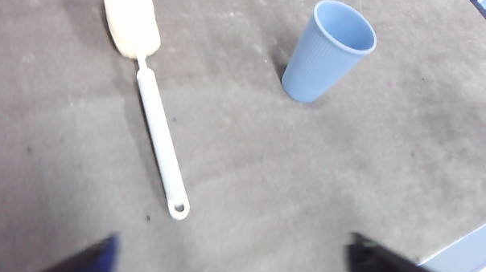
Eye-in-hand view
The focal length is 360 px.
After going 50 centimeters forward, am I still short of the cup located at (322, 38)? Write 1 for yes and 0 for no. 0
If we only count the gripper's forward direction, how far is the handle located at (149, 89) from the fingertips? 28 centimeters forward.
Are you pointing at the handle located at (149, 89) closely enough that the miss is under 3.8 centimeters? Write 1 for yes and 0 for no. 0
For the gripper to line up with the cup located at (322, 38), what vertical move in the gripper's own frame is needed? 7 centimeters up.
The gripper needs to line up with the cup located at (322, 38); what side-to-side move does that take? That's 10 centimeters right.
